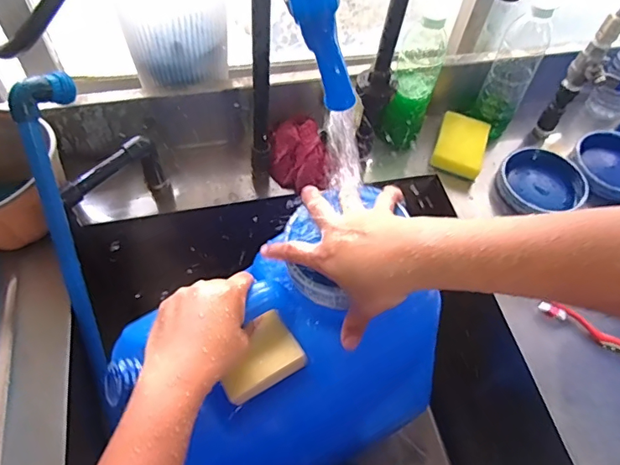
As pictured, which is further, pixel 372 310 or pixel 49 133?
pixel 49 133

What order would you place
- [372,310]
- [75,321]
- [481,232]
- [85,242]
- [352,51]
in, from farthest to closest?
[352,51] > [85,242] > [75,321] > [372,310] > [481,232]

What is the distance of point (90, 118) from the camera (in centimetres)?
62.0

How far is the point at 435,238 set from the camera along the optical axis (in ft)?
1.057

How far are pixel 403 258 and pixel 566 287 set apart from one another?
0.101 meters

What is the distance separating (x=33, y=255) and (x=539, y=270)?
1.870 ft

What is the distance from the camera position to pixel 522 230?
300mm

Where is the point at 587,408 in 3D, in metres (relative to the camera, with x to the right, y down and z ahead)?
(0.318, 0.201, 0.544)

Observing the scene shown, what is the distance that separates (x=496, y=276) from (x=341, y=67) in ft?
0.545

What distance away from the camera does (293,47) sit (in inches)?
30.03

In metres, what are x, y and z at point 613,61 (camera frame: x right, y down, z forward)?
(0.465, -0.261, 0.729)

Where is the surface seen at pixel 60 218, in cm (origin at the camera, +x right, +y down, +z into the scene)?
(-28.0, -1.5, 52.2)

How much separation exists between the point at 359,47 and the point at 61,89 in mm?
478

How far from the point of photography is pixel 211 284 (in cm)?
40.2

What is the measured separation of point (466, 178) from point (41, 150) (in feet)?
1.845

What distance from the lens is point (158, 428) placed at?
0.320 meters

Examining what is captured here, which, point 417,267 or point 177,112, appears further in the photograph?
point 177,112

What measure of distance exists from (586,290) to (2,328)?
57.9 cm

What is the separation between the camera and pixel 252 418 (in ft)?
1.400

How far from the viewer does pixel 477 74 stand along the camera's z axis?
0.730m

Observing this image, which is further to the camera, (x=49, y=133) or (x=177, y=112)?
(x=177, y=112)

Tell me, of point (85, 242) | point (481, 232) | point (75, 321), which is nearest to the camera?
point (481, 232)

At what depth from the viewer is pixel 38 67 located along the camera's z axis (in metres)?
0.675
